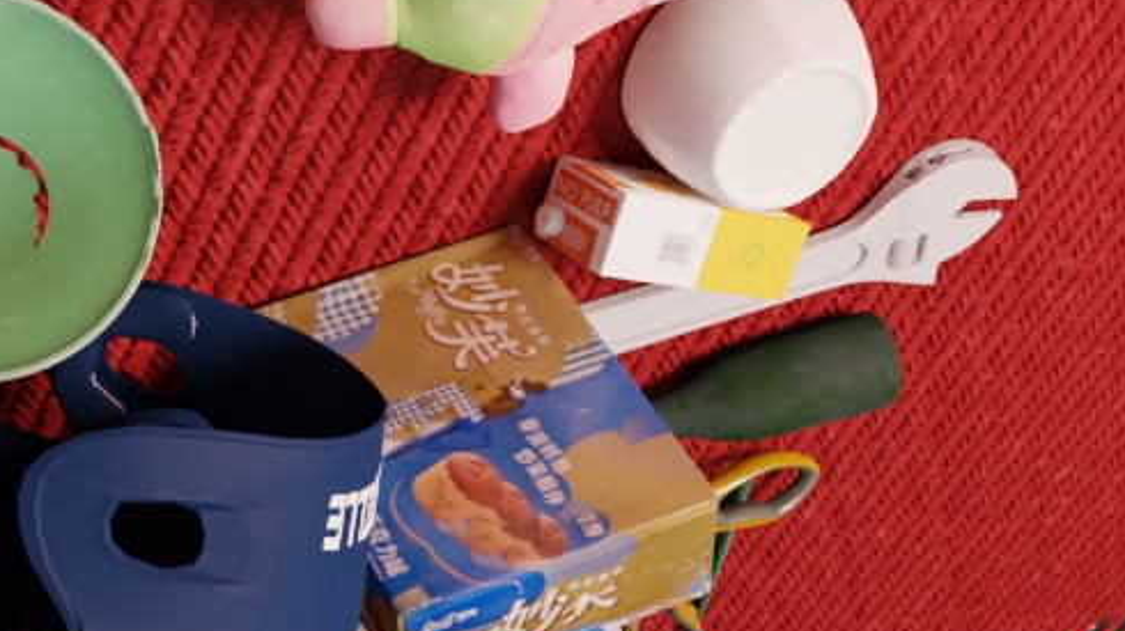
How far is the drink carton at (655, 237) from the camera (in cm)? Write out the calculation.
Edge pixels: (543, 201), (794, 270)
Actual span ≈ 12.6 cm
Apparent span = √((794 - 543)² + (270 - 201)²) = 260 px
Focal length ≈ 2110 px
Depth = focal length × actual span / apparent span = 2110 × 12.6 / 260 = 102.3 cm
